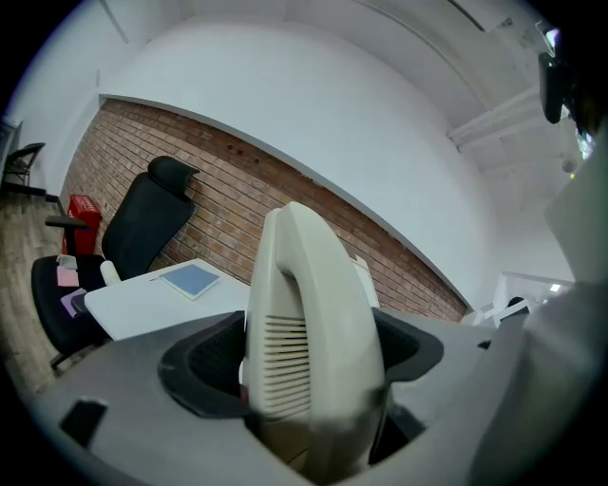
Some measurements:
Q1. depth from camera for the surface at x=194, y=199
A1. About 68.9 centimetres

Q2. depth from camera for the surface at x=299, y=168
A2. About 71.8 centimetres

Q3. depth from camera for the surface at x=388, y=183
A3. About 75.5 centimetres

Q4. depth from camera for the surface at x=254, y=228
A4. About 76.6 centimetres

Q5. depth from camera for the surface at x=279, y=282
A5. About 9.8 centimetres

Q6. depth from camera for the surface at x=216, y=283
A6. About 56.9 centimetres

